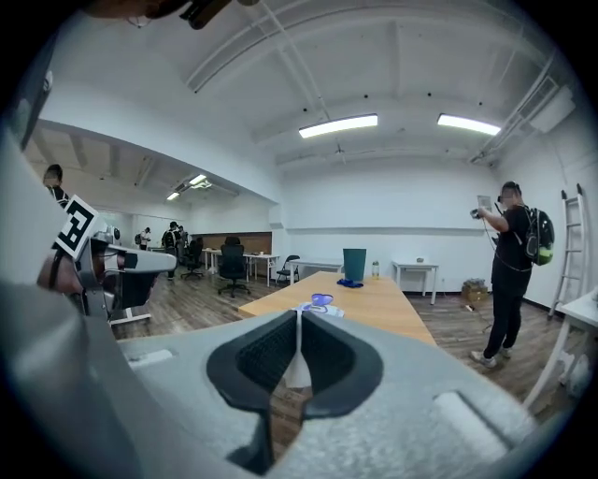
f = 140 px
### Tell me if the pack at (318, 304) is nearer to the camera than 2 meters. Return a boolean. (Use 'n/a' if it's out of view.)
true

